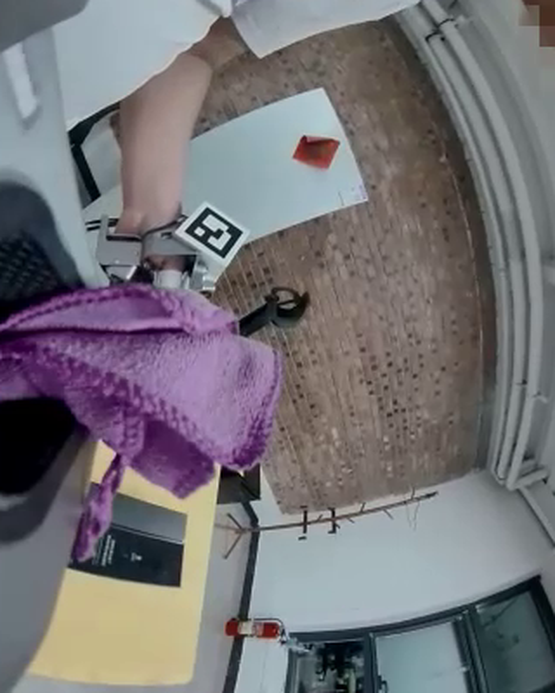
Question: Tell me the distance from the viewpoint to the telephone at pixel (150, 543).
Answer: About 0.29 metres.

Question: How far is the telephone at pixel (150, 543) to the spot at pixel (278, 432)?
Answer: About 1.97 metres.

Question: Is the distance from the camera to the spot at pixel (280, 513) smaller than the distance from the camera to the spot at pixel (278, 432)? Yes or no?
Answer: No.

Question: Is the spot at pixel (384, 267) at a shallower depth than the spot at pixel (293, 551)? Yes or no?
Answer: Yes.

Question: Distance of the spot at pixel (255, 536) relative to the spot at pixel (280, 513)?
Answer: About 0.36 metres.

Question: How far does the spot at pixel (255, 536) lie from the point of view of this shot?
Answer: About 2.34 metres.

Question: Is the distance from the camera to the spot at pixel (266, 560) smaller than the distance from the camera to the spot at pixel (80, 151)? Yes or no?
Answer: No.

